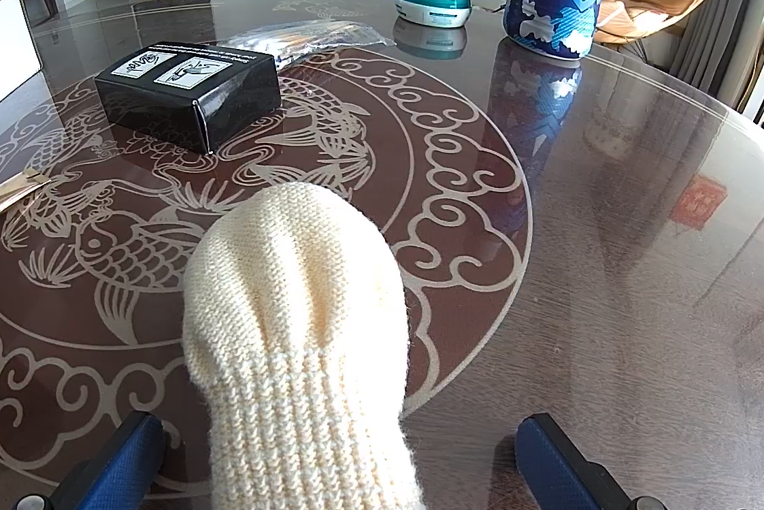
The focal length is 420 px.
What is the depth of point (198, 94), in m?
0.17
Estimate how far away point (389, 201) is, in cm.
17.3
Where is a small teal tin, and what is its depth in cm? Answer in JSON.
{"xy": [431, 2], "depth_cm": 30.0}
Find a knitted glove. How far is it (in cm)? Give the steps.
Location: (302, 373)
Endpoints: (209, 416), (405, 394)
Apparent size = √((405 − 209)² + (416 − 394)²) = 197 px
Physical size ≈ 4.4 cm
Distance from the camera = focal length × physical size ÷ apparent size = 420 × 4.4 ÷ 197 = 9.4 cm
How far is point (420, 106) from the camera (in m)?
0.22
